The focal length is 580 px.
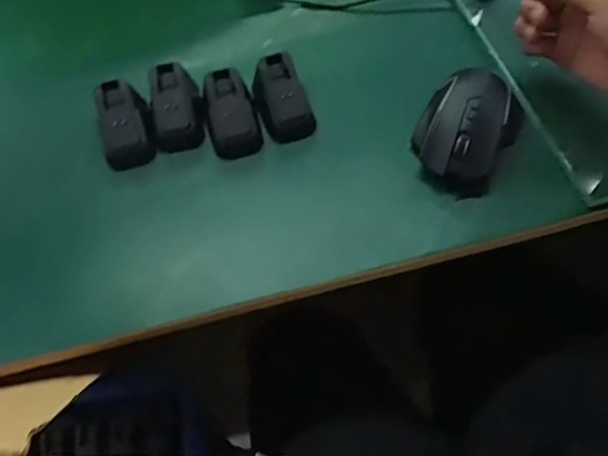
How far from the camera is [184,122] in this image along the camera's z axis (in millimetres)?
478

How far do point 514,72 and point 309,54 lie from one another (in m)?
0.198

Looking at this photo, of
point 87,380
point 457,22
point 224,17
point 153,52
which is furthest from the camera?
point 153,52

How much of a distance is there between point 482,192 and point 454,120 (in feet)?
0.206

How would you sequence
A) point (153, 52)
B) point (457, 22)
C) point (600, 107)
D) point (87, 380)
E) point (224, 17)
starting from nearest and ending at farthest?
point (87, 380) < point (600, 107) < point (457, 22) < point (224, 17) < point (153, 52)

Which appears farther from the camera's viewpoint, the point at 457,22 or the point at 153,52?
the point at 153,52

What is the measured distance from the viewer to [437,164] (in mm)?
459

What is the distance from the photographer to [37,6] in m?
0.704

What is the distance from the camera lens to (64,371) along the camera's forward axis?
0.426 meters

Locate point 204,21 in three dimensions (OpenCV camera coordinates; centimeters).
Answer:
(-11.1, -23.0, 64.2)

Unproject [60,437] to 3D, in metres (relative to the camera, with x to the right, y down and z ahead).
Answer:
(-0.317, 0.273, 0.750)

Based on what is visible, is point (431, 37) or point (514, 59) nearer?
point (514, 59)

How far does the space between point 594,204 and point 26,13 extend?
672 mm

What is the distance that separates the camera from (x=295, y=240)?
60.3 centimetres

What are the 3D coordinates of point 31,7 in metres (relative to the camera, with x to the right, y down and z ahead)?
(-0.334, -0.270, 0.705)

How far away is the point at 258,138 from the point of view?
486 mm

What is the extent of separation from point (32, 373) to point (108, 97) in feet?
0.748

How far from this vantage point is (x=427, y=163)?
18.37 inches

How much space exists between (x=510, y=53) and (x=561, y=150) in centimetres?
10.9

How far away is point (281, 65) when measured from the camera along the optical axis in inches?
19.82

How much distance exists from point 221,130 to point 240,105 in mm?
27

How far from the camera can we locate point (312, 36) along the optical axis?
57.3 cm

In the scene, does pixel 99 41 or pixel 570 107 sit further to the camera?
pixel 99 41
